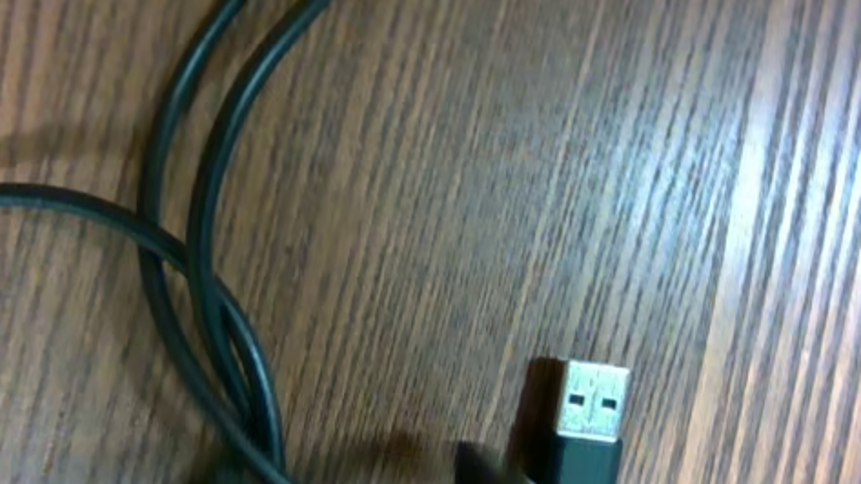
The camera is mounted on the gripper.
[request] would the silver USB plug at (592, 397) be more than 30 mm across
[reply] No.
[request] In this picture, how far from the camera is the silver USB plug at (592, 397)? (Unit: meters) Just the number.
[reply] 0.102
